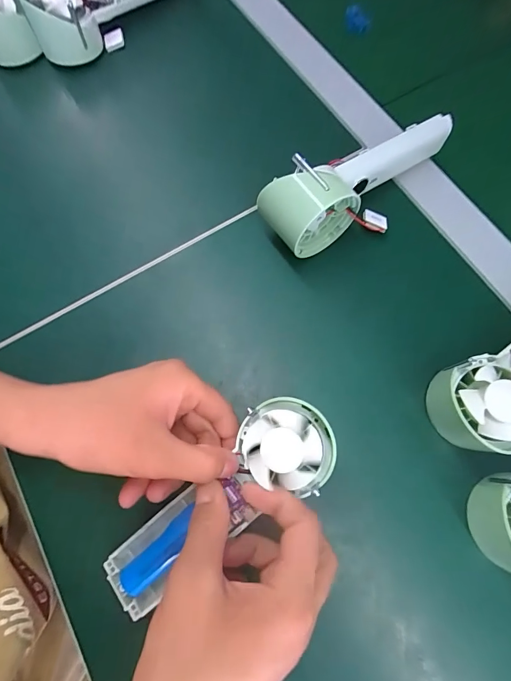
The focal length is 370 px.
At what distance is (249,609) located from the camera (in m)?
0.173

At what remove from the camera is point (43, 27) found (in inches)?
14.55

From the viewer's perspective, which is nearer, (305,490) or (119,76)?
(305,490)

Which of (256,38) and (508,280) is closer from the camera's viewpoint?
(508,280)

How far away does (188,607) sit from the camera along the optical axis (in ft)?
0.558

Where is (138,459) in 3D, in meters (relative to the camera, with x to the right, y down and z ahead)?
(-0.065, 0.066, 0.204)

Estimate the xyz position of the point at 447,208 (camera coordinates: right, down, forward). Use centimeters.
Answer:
(16.9, -11.7, 32.4)

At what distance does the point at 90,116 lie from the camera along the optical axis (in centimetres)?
45.2

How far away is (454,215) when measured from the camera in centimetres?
32.1

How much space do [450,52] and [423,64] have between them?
0.043 m

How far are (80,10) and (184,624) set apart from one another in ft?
1.731

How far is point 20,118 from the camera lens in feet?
1.443

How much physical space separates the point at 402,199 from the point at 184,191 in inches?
13.99

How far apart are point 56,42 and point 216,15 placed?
17.7cm

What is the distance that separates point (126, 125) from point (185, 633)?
53.6cm

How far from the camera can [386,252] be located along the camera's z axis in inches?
12.12

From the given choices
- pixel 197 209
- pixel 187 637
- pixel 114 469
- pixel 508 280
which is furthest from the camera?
pixel 197 209

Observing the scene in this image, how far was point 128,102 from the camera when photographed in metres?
0.465

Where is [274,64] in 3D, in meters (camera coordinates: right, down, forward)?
(0.019, -0.282, 0.376)

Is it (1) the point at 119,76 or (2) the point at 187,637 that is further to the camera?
(1) the point at 119,76

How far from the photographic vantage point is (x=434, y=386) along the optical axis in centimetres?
27.5

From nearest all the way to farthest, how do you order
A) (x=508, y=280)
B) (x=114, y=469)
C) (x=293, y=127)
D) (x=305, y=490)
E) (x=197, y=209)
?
(x=114, y=469)
(x=305, y=490)
(x=508, y=280)
(x=293, y=127)
(x=197, y=209)
